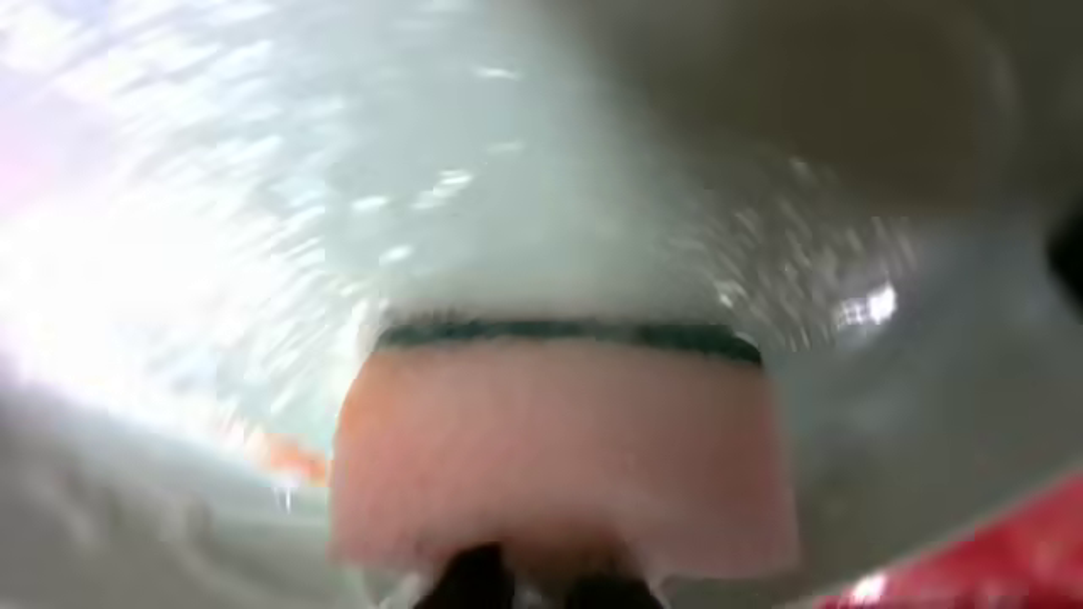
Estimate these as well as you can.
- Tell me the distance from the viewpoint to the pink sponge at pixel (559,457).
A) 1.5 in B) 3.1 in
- B) 3.1 in
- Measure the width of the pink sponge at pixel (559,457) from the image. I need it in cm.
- 3.0 cm
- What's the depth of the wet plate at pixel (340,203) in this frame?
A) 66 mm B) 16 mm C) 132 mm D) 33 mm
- A) 66 mm
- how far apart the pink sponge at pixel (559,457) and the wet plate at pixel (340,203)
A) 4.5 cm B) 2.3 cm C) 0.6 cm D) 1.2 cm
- A) 4.5 cm
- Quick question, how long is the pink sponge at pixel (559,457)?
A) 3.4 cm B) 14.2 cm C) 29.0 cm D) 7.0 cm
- D) 7.0 cm
